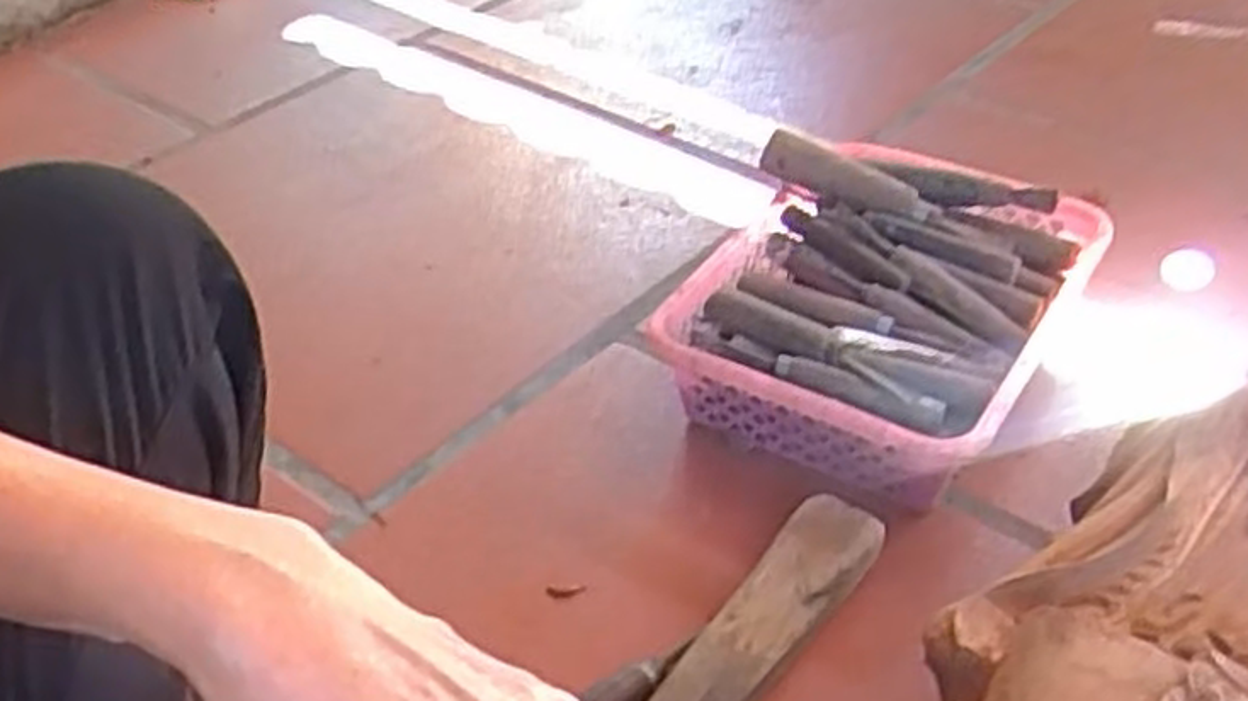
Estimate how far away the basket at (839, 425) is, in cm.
89.7
